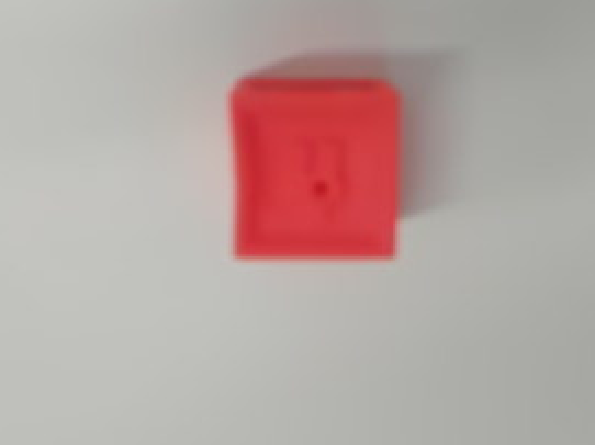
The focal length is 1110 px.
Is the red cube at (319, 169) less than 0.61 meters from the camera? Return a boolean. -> True
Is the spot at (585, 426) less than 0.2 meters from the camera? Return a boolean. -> False
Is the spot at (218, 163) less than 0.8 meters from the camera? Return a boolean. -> True
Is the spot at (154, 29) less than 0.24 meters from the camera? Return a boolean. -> False
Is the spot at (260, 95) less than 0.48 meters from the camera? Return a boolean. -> True
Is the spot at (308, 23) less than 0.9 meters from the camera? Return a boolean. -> True
